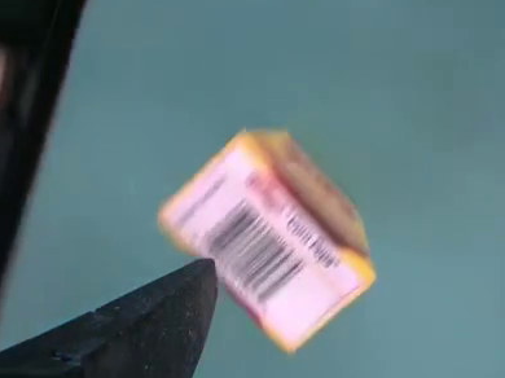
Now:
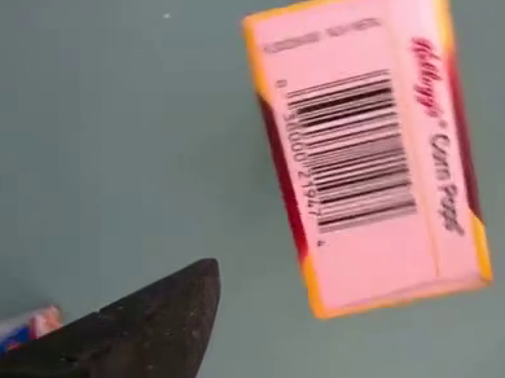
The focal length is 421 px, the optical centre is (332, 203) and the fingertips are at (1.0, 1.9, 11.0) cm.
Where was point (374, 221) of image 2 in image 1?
[285, 283]
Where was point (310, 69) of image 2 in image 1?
[206, 221]
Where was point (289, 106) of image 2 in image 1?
[207, 244]
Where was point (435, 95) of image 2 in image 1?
[275, 198]
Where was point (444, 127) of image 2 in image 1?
[291, 213]
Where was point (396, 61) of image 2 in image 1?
[247, 192]
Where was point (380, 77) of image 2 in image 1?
[242, 205]
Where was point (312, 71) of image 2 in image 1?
[208, 221]
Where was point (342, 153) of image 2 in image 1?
[247, 256]
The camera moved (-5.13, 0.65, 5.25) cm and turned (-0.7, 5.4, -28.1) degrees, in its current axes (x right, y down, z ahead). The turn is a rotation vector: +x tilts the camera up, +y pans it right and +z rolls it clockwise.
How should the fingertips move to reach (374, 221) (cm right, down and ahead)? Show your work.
Match in image 1: (285, 283)
Lens distortion: small
Without the rotation = (285, 283) rotated by (0.7, -5.4, 28.1) degrees = (214, 238)
Shift in x = 214 - 374 = -160 px
Pixels from centre = 214 - 332 = -118 px
Depth = (focal length × move right - pixels from centre × move ahead) / shift = (421 × (-5.13) - (-118) × 5.25) / (-160) = (-2159.73 - (-619.5)) / (-160) = -1540.23 / (-160) = 9.6 cm
Right of the camera = (x - centre x) × depth / focal length = (374 - 332) × 9.6 / 421 = 1.0 cm
Down from the camera = (y - centre y) × depth / focal length = (221 - 203) × 9.6 / 421 = 0.4 cm
Offset = (right, down, depth) - fingertips = (1.0, 0.4, 9.6) - (1.0, 1.9, 11.0) = (0.0, -1.5, -1.4) cm
Between the fingers? no
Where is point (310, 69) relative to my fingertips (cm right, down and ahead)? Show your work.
Match in image 1: (206, 221)
Lens distortion: small
Without the rotation = (206, 221) rotated by (0.7, -5.4, 28.1) degrees = (171, 143)
Shift in x = 171 - 310 = -139 px
Pixels from centre = 171 - 332 = -161 px
Depth = (focal length × move right - pixels from centre × move ahead) / shift = (421 × (-5.13) - (-161) × 5.25) / (-139) = (-2159.73 - (-845.25)) / (-139) = -1314.48 / (-139) = 9.5 cm
Right of the camera = (x - centre x) × depth / focal length = (310 - 332) × 9.5 / 421 = -0.5 cm
Down from the camera = (y - centre y) × depth / focal length = (69 - 203) × 9.5 / 421 = -3.0 cm
Offset = (right, down, depth) - fingertips = (-0.5, -3.0, 9.5) - (1.0, 1.9, 11.0) = (-1.5, -4.9, -1.5) cm
Between the fingers? no
